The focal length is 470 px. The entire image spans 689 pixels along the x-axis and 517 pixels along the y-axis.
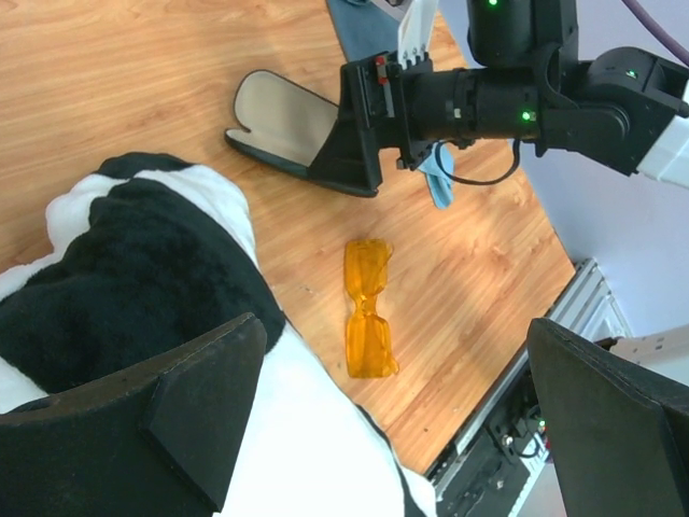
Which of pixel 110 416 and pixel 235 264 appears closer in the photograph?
pixel 110 416

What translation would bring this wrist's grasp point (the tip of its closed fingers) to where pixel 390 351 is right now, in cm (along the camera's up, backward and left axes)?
(-7.5, -32.4, -3.2)

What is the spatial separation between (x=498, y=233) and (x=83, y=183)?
51.3 cm

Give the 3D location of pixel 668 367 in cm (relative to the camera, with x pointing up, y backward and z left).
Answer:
(-10.5, -41.2, -31.1)

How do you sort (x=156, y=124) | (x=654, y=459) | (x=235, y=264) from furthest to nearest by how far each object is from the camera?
(x=156, y=124), (x=235, y=264), (x=654, y=459)

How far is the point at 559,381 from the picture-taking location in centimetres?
11.3

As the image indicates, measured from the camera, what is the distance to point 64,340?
0.720 feet

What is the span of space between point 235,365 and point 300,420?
145 mm

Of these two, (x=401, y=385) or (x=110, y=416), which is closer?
(x=110, y=416)

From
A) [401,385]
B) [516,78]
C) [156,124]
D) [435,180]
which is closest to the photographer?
[516,78]

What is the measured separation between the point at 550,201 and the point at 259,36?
1.812 ft

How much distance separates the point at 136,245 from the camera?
0.265 metres

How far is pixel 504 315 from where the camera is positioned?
24.44 inches

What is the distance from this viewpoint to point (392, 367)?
46.9 centimetres

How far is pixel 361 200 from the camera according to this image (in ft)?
1.748

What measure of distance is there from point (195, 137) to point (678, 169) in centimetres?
39.7

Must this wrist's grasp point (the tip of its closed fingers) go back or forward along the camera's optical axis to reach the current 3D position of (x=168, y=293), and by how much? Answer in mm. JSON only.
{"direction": "forward", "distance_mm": 100}

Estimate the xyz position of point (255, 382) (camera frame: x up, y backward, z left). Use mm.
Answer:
(-38, -144, 27)

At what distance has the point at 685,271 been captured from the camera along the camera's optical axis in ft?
2.268

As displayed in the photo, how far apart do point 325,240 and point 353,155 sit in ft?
0.408

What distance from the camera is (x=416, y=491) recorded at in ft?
1.444

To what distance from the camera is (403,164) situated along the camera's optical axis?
1.302ft

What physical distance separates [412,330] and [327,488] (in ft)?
0.965

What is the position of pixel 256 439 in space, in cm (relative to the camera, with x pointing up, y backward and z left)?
(-9.0, -23.6, 4.3)

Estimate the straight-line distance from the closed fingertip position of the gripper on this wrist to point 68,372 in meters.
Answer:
0.149

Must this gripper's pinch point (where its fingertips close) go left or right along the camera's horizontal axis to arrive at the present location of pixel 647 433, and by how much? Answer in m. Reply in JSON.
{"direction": "right", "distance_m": 0.035}
